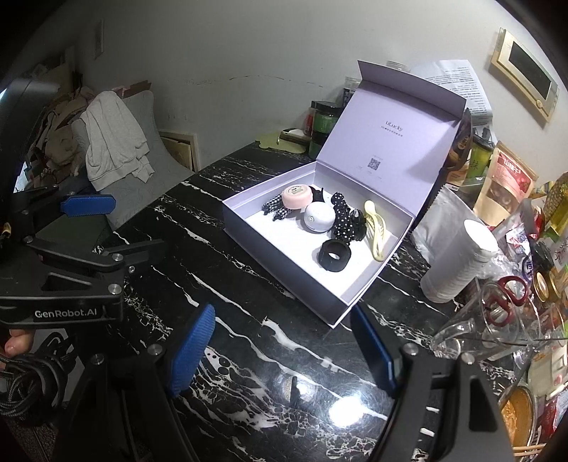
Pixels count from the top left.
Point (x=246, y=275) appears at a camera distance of 294 mm.
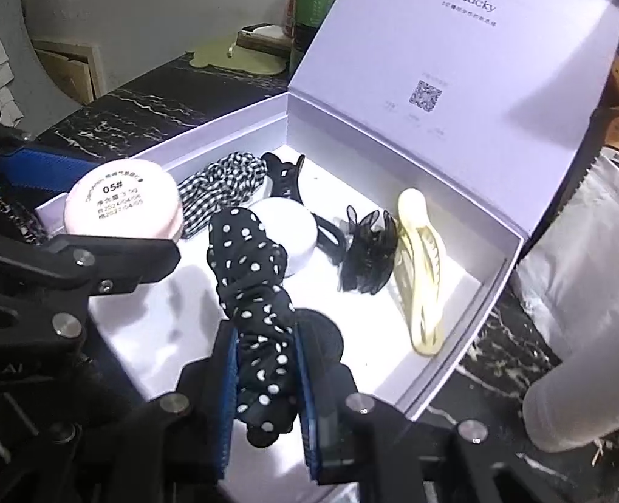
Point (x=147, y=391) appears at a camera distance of 184 mm.
